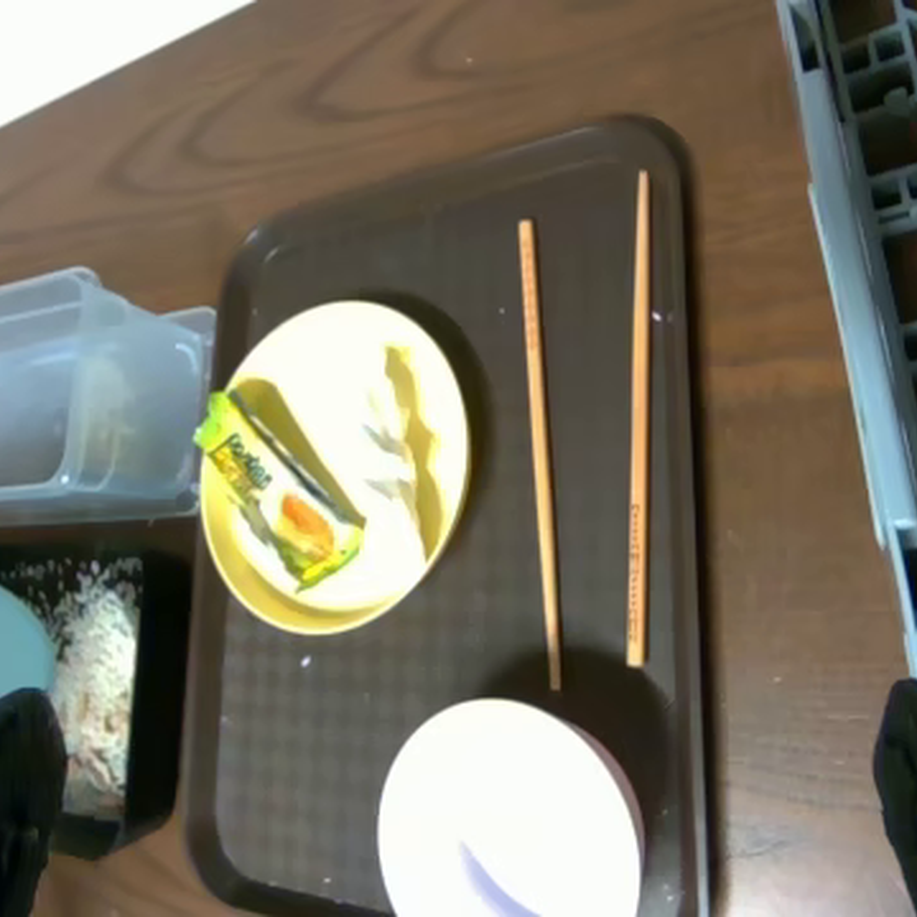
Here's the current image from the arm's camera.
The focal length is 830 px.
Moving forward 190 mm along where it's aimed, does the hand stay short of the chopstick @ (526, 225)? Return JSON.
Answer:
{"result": true}
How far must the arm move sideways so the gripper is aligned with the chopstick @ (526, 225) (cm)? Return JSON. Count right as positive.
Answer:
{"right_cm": 3.6}
